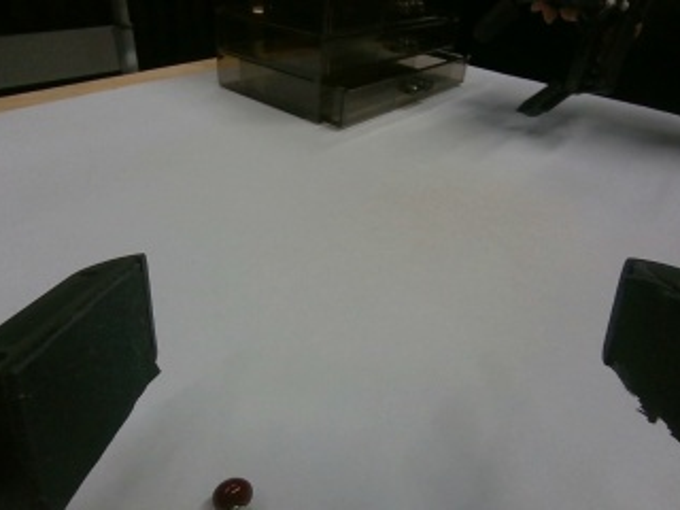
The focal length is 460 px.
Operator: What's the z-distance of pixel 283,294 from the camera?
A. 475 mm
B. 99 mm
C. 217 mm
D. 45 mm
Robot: C
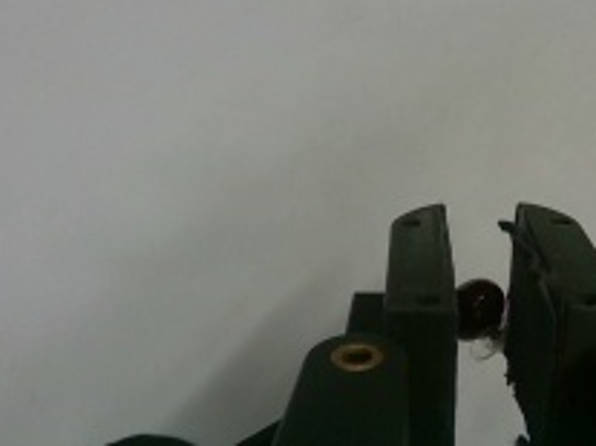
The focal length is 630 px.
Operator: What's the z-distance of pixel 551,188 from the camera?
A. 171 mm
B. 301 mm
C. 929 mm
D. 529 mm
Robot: A
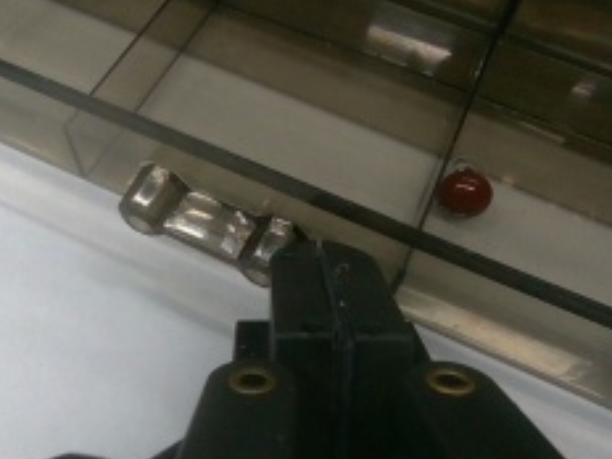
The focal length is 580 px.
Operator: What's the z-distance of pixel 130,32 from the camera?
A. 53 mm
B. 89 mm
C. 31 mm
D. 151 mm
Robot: D
